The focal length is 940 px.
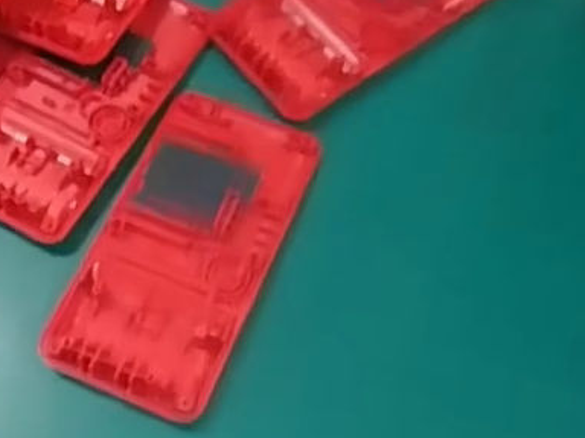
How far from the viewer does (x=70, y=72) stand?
36.4 cm

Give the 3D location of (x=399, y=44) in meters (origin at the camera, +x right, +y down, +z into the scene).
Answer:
(0.044, -0.072, 0.386)

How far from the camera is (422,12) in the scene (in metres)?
0.392

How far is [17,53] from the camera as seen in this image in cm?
37.0

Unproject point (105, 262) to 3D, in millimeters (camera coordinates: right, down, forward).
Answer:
(-68, 16, 336)

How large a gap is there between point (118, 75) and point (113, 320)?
0.100 m

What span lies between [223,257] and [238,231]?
0.011 m

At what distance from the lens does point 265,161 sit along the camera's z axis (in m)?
0.356

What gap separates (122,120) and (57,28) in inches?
1.76

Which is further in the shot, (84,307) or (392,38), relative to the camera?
(392,38)

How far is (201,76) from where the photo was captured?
0.378 m

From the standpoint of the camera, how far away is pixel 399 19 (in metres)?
0.390

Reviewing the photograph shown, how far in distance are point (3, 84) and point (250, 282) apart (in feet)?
0.422

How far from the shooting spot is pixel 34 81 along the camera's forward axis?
14.40 inches

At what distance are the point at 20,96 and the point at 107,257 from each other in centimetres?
7.9

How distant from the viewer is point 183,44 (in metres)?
0.379

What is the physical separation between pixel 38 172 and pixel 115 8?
7.6 cm

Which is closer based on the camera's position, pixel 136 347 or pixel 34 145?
pixel 136 347

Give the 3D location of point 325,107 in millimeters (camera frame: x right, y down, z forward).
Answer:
(13, -45, 373)

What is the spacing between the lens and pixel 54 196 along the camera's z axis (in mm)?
350

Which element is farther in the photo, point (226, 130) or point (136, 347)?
point (226, 130)
